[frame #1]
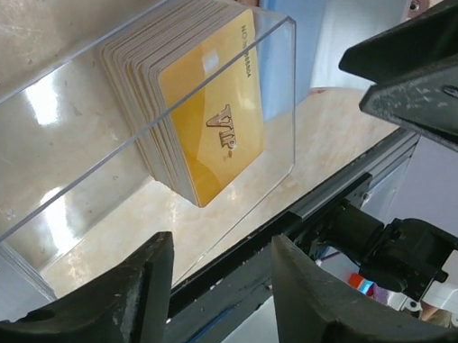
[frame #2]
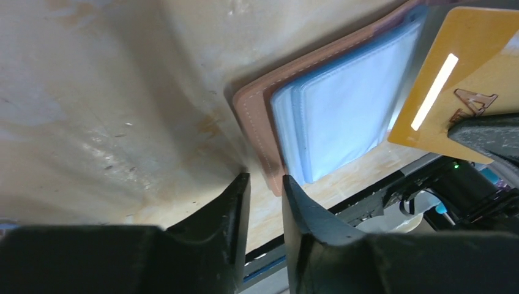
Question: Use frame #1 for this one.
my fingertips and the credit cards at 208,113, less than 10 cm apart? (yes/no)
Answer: yes

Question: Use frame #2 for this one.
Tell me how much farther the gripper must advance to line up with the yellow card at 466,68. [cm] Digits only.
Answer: 1.2

